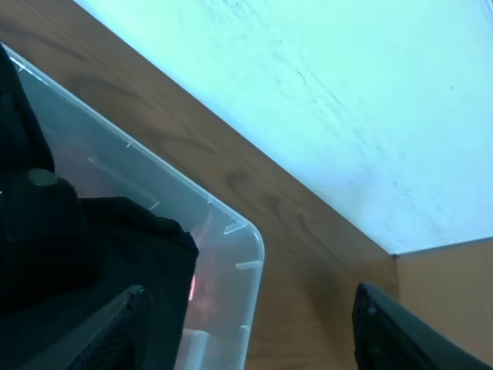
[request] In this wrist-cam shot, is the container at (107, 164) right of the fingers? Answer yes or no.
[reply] no
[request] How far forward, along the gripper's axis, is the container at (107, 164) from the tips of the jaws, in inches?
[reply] 7.0 in in the pointing direction.
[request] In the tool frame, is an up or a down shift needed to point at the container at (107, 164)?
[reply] Go down.
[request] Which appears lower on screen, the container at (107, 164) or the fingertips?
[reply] In the picture, the fingertips appear lower than the container at (107, 164).
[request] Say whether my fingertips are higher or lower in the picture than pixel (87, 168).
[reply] In the picture, the fingertips appear lower than pixel (87, 168).
